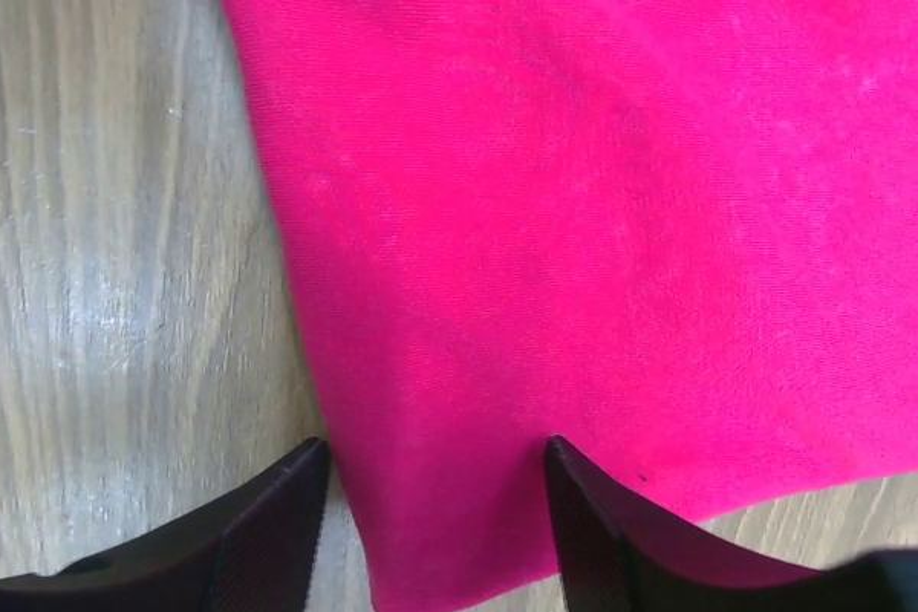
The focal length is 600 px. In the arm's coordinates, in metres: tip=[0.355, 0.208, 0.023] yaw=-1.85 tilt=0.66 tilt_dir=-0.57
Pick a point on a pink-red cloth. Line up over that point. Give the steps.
Pink-red cloth: at (638, 228)
Where the gripper would land: (432, 449)
Gap right in the picture ≈ 0.051 m
Gap up in the picture ≈ 0.053 m
Picture right, in the arm's axes = (cos(yaw), sin(yaw)) = (cos(-1.85), sin(-1.85)) = (-0.276, -0.961)
Picture up, in the arm's axes = (-sin(yaw), cos(yaw)) = (0.961, -0.276)
Move = gap right × picture right + gap up × picture up = 0.051 × (-0.276, -0.961) + 0.053 × (0.961, -0.276) = (0.037, -0.064) m
Goal = tip + move = (0.355, 0.208) + (0.037, -0.064) = (0.392, 0.144) m
Length of the move = √(0.037² + (-0.064)²) = 0.074 m
Lined up before the move (within 0.02 m)? 0.074 ≥ 0.02, so no
